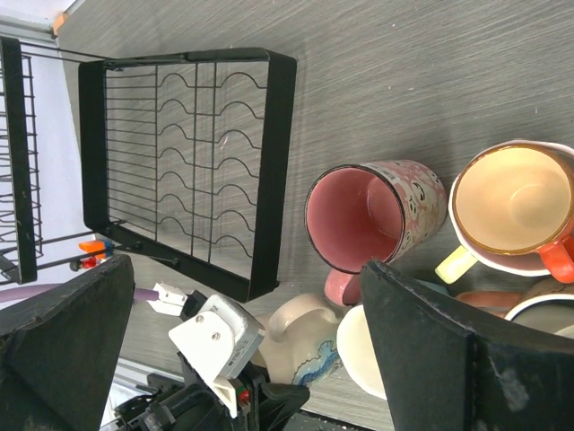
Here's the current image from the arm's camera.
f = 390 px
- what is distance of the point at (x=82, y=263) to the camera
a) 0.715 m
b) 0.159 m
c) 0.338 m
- a
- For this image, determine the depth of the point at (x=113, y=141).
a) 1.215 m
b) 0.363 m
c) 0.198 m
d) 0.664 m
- d
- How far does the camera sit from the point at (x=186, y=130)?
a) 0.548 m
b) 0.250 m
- a
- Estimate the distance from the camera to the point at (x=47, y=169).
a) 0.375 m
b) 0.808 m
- b
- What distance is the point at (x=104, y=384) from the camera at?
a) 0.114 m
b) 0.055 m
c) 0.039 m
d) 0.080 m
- a
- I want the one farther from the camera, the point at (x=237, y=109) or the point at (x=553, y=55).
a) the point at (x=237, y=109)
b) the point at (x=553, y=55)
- a
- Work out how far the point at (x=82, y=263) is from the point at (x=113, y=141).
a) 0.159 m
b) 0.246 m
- b
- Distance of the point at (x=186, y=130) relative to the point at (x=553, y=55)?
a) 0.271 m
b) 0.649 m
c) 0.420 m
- c
